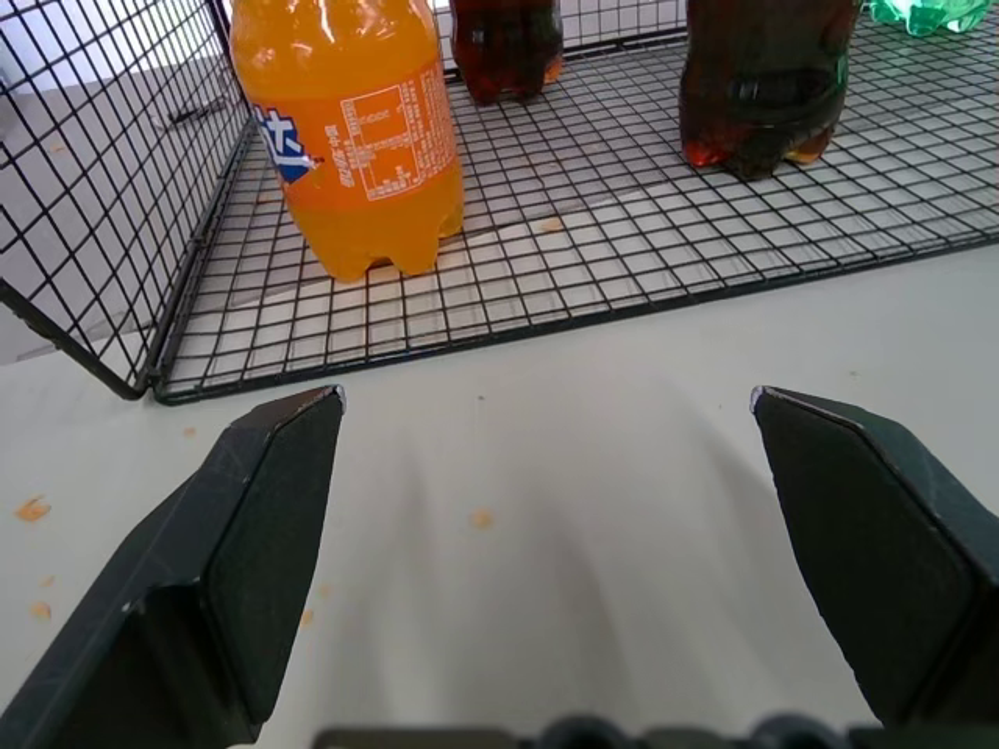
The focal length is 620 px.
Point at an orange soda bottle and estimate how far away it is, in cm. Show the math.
Location: (355, 136)
Edges: (271, 147), (450, 114)
Span in pixels = sqrt((450 - 271)**2 + (147 - 114)**2) = 182 px
Actual span ~ 6.0 cm
Depth = focal length * actual span / span in pixels = 620 * 6.0 / 182 = 20.4 cm
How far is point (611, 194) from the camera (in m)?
0.258
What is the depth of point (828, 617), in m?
0.082
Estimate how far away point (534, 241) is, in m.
0.235
